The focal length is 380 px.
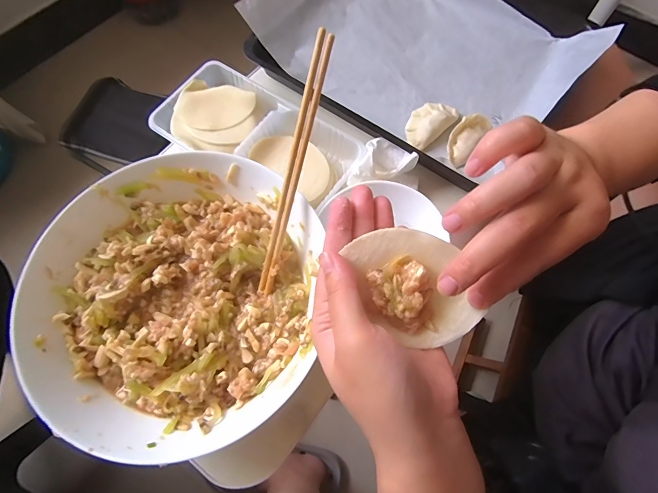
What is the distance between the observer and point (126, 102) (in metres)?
0.805

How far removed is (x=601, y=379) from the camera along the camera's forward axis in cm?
32.9

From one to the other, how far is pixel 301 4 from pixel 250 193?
0.915 ft

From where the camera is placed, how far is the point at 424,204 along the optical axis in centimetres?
32.7

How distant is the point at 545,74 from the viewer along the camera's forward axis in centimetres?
42.8

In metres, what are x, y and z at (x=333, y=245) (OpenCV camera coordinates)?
(0.003, 0.000, 0.222)

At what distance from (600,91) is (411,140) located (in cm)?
28.4

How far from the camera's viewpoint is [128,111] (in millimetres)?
798

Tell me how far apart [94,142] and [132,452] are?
720 millimetres

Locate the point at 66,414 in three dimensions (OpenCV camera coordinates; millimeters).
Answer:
(-170, 109, 253)

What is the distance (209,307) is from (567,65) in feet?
1.488

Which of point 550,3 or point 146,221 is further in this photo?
point 550,3

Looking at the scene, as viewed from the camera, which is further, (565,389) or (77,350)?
(565,389)

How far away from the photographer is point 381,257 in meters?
0.218

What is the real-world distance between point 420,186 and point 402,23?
0.789 feet

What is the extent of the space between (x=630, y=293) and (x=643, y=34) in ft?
3.887

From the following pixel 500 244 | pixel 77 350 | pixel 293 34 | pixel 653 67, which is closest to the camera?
pixel 500 244

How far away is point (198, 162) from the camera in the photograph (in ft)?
1.044

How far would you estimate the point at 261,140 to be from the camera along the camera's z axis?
0.379m

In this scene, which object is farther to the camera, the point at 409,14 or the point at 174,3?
the point at 174,3

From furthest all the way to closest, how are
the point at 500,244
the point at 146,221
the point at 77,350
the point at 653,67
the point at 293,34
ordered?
the point at 653,67
the point at 293,34
the point at 146,221
the point at 77,350
the point at 500,244

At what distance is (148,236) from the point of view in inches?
12.63

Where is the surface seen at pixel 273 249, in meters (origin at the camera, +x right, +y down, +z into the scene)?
(-0.043, 0.002, 0.300)
